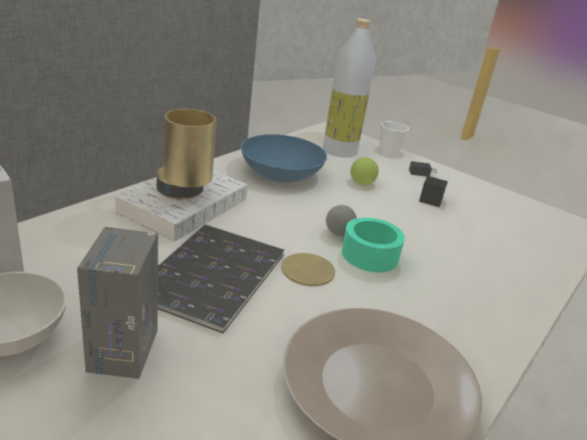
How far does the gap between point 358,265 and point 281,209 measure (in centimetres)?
21.8

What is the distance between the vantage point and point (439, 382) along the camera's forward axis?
0.701m

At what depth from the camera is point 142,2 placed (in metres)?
1.269

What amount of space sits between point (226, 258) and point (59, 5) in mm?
667

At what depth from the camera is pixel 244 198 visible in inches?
42.08

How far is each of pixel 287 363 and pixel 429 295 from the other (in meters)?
0.307

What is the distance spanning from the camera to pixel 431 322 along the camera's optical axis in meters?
0.818

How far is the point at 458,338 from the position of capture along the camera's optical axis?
0.792 metres

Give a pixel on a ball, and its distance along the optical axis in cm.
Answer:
(364,170), 116.3 cm

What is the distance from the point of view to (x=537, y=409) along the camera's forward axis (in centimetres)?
177.9

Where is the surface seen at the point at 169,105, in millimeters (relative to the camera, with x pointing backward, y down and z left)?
(-1459, -304, 330)

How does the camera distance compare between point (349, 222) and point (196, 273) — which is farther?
point (349, 222)

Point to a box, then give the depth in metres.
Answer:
(119,302), 0.596 metres

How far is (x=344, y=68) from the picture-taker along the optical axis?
4.031 feet

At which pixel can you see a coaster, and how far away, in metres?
(308, 269), 0.888 metres

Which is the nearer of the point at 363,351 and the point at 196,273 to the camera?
the point at 363,351

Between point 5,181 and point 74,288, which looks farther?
point 74,288

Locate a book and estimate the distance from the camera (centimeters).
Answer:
(179, 212), 93.6 centimeters

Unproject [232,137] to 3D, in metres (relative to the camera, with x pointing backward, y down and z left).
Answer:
(-1.716, -0.257, 0.191)

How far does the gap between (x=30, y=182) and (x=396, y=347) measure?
911 mm

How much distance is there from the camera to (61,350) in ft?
2.219
